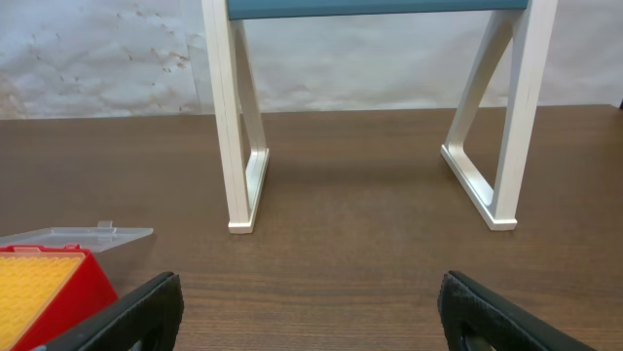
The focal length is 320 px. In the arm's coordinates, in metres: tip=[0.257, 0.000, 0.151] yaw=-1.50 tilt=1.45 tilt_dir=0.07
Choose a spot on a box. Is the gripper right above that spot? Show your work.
Box: at (44, 292)
Going straight down, the gripper lands: below the image
Offset right in the image ≈ -0.202 m
Offset up in the image ≈ 0.075 m
Image right, in the arm's axes = (cos(yaw), sin(yaw)) = (cos(-1.50), sin(-1.50)) = (0.071, -0.997)
Image up, in the arm's axes = (-sin(yaw), cos(yaw)) = (0.997, 0.071)
Move = offset right * image right + offset up * image up = -0.202 * (0.071, -0.997) + 0.075 * (0.997, 0.071) = (0.060, 0.207) m
Target = tip + move = (0.257, 0.000) + (0.060, 0.207) = (0.317, 0.207) m
Length of the move = sqrt(0.060^2 + 0.207^2) = 0.216 m
Lined up (within 0.02 m)? 0.216 >= 0.02, so no
